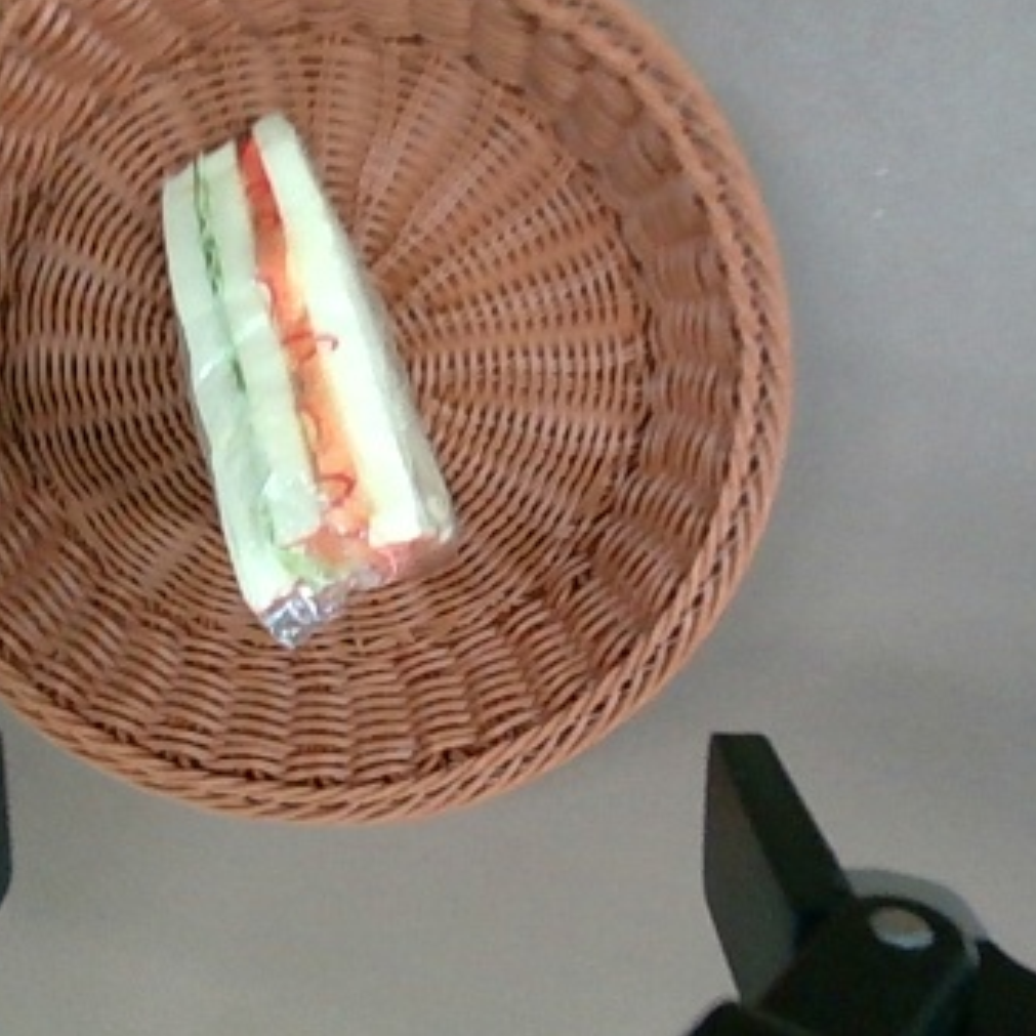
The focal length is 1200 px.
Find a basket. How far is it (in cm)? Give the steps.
Location: (601, 539)
Edges: (10, 705), (614, 1)
Apparent span = √((614 − 10)² + (705 − 1)²) = 928 px
True span ≈ 28.7 cm
Distance = focal length × true span / apparent span = 1200 × 28.7 / 928 = 37.1 cm
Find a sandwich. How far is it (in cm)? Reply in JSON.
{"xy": [299, 382], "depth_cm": 31.3}
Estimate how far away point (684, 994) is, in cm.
46.6
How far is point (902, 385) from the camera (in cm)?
41.1
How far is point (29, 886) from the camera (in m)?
0.464
